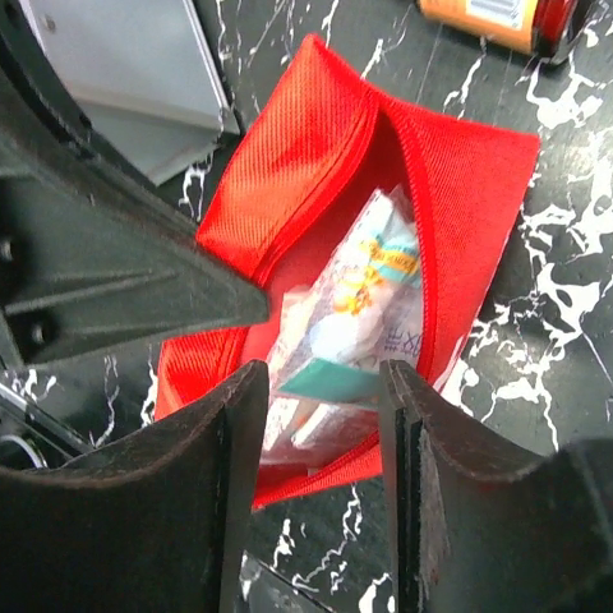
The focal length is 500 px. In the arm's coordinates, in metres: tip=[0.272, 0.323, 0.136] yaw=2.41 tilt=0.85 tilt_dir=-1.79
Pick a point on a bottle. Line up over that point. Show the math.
Bottle: at (543, 28)
Spot straight below the gripper: (348, 355)
Gap right in the image ≈ 0.045 m
Gap up in the image ≈ 0.113 m
Image right, in the arm's axes = (cos(yaw), sin(yaw)) = (cos(2.41), sin(2.41)) = (-0.744, 0.668)
Image up, in the arm's axes = (-sin(yaw), cos(yaw)) = (-0.668, -0.744)
Move = gap right × image right + gap up × image up = 0.045 × (-0.744, 0.668) + 0.113 × (-0.668, -0.744) = (-0.109, -0.054) m
Goal = tip + move = (0.272, 0.323) + (-0.109, -0.054) = (0.163, 0.269) m
Length of the move = √((-0.109)² + (-0.054)²) = 0.122 m
Lined up already (within 0.02 m)? 0.122 ≥ 0.02, so no
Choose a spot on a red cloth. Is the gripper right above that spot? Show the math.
Red cloth: at (330, 139)
Spot straight below the gripper: (348, 355)
Gap right in the image ≈ 0.002 m
Gap up in the image ≈ 0.065 m
Image right, in the arm's axes = (cos(yaw), sin(yaw)) = (cos(2.41), sin(2.41)) = (-0.744, 0.668)
Image up, in the arm's axes = (-sin(yaw), cos(yaw)) = (-0.668, -0.744)
Move = gap right × image right + gap up × image up = 0.002 × (-0.744, 0.668) + 0.065 × (-0.668, -0.744) = (-0.045, -0.047) m
Goal = tip + move = (0.272, 0.323) + (-0.045, -0.047) = (0.227, 0.276) m
Length of the move = √((-0.045)² + (-0.047)²) = 0.065 m
Lined up (within 0.02 m)? 0.065 ≥ 0.02, so no
